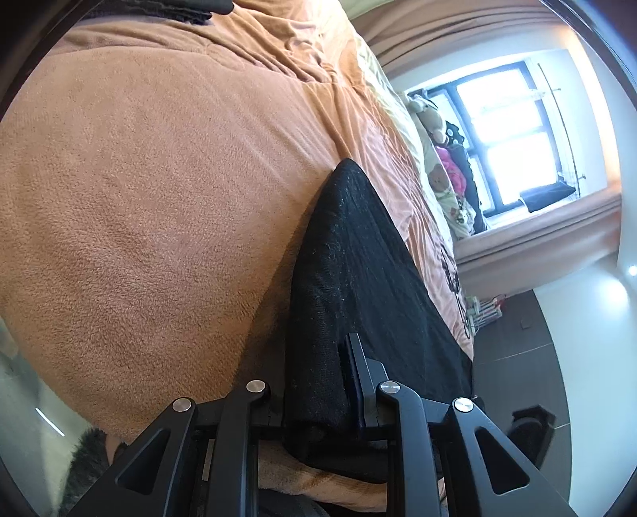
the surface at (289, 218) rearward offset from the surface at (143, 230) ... 9.2 cm.
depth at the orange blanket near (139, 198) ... 8.1 cm.
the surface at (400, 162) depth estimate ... 73.8 cm.
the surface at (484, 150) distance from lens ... 181.7 cm.
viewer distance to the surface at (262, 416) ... 6.6 cm.
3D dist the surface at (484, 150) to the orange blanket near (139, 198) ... 271.3 cm.
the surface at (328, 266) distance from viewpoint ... 13.2 cm.
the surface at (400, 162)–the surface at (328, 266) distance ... 76.0 cm.
